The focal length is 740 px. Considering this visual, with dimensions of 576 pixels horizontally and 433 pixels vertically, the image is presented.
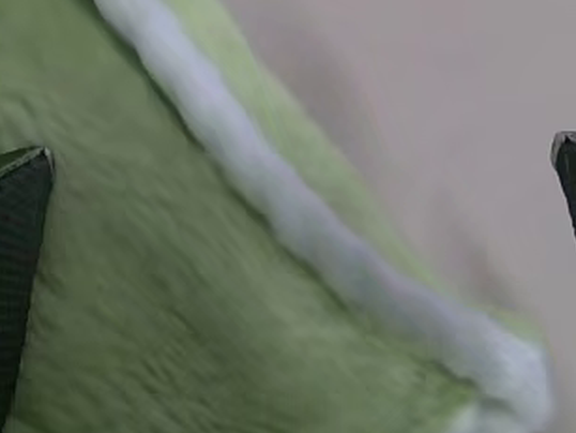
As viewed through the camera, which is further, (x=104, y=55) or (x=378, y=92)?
(x=378, y=92)

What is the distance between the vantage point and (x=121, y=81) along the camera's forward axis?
0.333 feet

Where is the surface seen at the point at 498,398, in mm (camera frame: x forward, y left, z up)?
(114, -30, -26)

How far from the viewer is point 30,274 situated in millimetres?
87

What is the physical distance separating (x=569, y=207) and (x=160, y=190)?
55 millimetres

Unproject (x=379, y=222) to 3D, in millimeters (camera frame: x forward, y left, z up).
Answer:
(113, -14, -1)

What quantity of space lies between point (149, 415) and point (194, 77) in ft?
0.151

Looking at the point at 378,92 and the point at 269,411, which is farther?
the point at 378,92

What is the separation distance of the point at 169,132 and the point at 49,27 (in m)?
0.022

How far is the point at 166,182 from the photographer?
10.2 centimetres

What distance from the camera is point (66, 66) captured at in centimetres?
9.7

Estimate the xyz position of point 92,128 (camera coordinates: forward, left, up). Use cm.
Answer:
(9.9, 2.7, 1.2)

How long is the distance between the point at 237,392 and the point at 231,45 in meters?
0.051

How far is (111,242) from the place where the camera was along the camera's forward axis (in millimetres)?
98

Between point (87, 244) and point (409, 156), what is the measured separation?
7.1cm

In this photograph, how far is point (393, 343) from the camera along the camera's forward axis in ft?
0.351

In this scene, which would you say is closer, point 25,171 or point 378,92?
point 25,171

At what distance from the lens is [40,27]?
9.6 cm

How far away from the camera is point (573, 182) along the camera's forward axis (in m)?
0.100

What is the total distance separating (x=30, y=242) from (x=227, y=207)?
2.8 cm

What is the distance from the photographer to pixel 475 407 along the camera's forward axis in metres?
0.112
